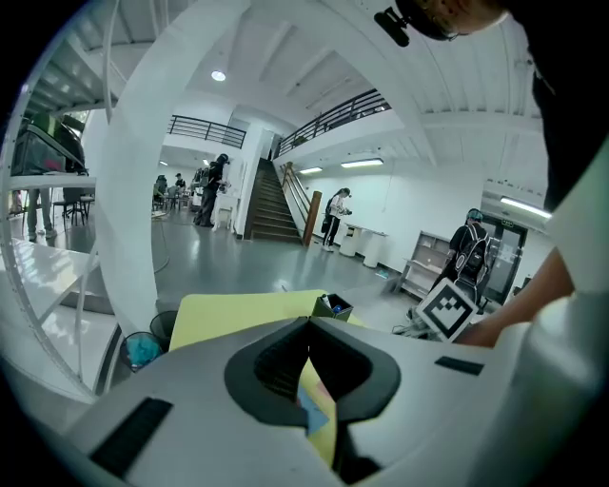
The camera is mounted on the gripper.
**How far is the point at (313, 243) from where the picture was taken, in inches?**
144.1 inches

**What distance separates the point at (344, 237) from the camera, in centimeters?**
333.7 centimeters

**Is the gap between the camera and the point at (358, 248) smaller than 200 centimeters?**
no

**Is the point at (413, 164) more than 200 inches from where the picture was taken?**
no

